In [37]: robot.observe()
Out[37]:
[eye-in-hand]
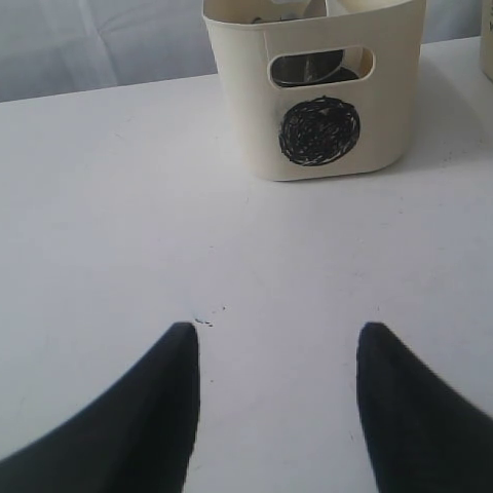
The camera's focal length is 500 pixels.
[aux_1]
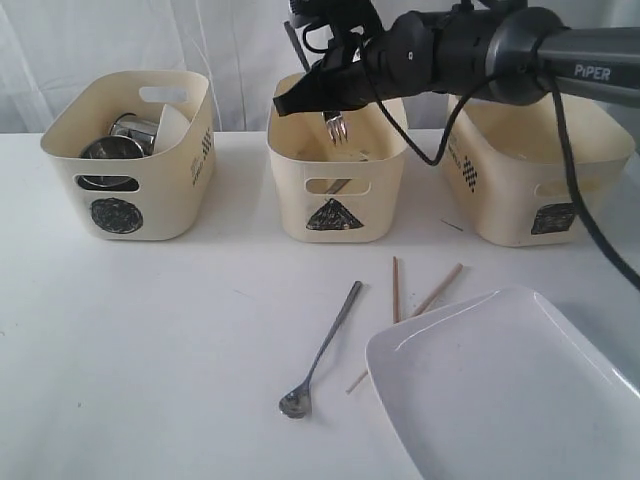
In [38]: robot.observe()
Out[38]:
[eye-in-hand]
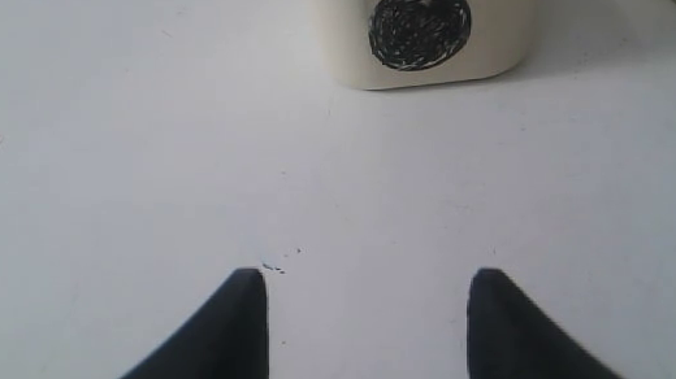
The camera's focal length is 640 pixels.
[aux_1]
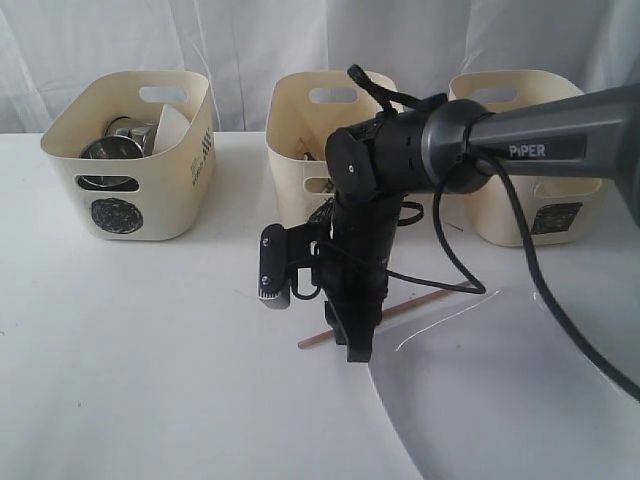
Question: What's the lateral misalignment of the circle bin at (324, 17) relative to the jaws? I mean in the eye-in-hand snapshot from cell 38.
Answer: 0.023 meters to the left.

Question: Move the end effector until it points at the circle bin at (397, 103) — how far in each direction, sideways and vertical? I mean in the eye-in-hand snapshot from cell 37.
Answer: Shift it 0.100 meters to the right and 0.020 meters up.

